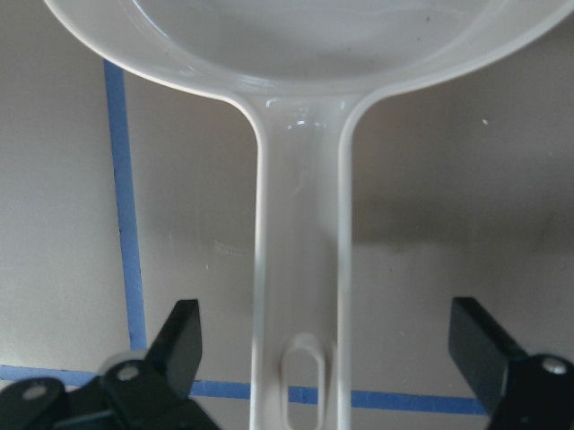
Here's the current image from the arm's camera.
Q: Now find how far the spot at (34,369) is from the spot at (360,390).
(A) 4.8 centimeters
(B) 9.5 centimeters
(C) 2.5 centimeters
(D) 18.7 centimeters
A: D
Q: Now find how far the spot at (386,71) is from the spot at (357,239).
(A) 5.6 centimeters
(B) 11.6 centimeters
(C) 8.1 centimeters
(D) 16.6 centimeters
A: C
Q: Now find how far the spot at (180,265) is from the spot at (347,64).
(A) 23.8 centimeters
(B) 13.1 centimeters
(C) 7.2 centimeters
A: B
Q: Camera distance of the spot at (386,71)?
(A) 9.1 centimeters
(B) 19.2 centimeters
A: B
Q: depth of the spot at (180,265)
(A) 37.2 centimeters
(B) 22.1 centimeters
(C) 62.7 centimeters
(D) 13.1 centimeters
A: B
Q: what is distance of the spot at (360,390) to the camera
(A) 22.4 centimeters
(B) 3.2 centimeters
(C) 11.7 centimeters
(D) 6.1 centimeters
A: A
